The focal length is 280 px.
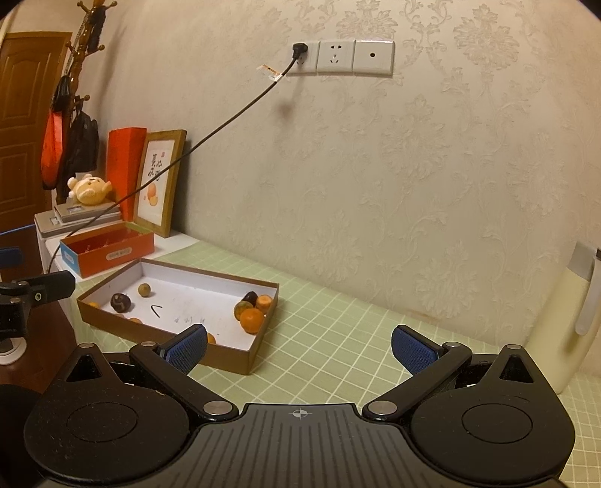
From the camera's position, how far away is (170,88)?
2.611 feet

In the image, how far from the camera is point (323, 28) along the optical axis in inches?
19.51

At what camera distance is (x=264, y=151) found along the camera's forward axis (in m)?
0.669

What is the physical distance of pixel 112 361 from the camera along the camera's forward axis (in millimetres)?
74

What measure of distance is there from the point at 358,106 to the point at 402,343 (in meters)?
0.548

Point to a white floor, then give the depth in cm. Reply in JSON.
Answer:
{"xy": [188, 304], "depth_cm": 50.6}

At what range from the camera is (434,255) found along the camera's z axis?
52.5 centimetres

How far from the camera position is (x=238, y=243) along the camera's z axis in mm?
788

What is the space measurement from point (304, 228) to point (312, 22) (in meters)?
0.528

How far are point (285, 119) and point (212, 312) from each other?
46.8 centimetres

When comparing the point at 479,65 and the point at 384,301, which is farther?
the point at 384,301

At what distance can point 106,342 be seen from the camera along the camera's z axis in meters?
0.362

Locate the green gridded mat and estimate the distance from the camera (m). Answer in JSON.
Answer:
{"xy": [338, 338], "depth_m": 0.474}

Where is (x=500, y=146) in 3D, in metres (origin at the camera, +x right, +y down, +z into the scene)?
(0.376, -0.212, 0.398)

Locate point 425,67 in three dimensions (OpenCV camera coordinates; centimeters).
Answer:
(25.1, -38.4, 42.5)

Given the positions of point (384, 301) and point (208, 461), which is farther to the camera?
point (384, 301)

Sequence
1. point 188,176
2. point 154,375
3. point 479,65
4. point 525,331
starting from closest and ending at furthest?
1. point 154,375
2. point 479,65
3. point 525,331
4. point 188,176

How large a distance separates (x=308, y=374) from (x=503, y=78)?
2.106 feet

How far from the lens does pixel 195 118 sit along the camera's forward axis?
2.502ft
